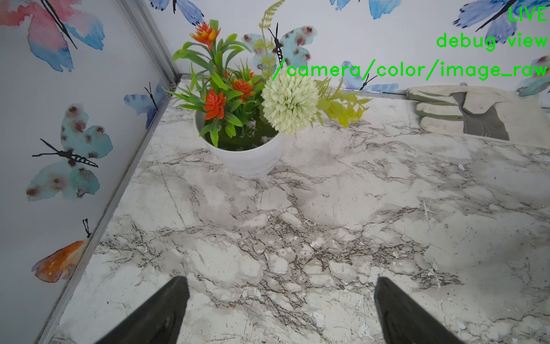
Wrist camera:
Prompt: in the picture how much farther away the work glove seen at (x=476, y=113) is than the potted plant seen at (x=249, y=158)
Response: 135 millimeters.

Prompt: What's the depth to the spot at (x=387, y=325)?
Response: 82 millimeters.

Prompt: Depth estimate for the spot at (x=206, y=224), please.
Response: 312 millimeters.

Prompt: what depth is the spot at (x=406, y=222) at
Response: 307 millimeters.

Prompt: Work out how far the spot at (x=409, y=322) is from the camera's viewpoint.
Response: 68 millimeters.

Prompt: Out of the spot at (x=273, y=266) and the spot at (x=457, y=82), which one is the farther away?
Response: The spot at (x=457, y=82).

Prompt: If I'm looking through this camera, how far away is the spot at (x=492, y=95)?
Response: 399 millimeters.

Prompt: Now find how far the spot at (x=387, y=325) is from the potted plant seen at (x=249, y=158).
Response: 201 millimeters.

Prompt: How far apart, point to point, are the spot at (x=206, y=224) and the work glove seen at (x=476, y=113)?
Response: 549 millimeters.

